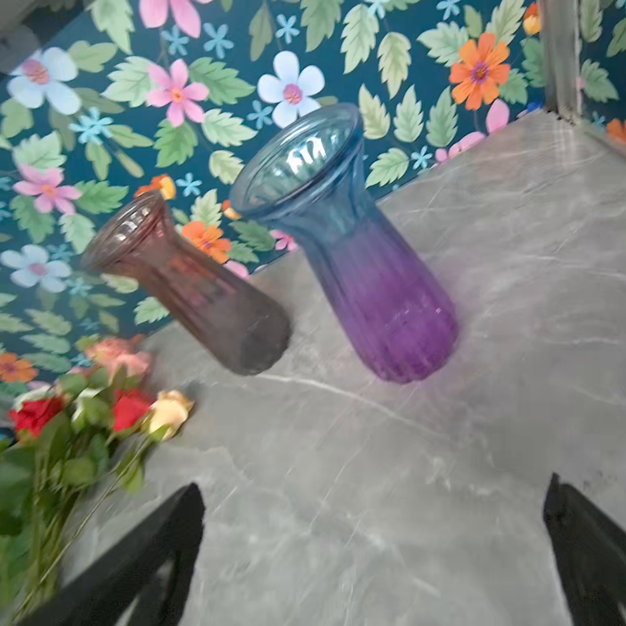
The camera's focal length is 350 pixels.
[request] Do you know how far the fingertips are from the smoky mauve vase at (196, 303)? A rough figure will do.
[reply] 35 cm
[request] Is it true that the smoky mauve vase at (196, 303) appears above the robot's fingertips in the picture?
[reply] yes
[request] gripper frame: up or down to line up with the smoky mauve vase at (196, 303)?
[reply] down
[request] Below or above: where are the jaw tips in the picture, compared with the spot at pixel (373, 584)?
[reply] above
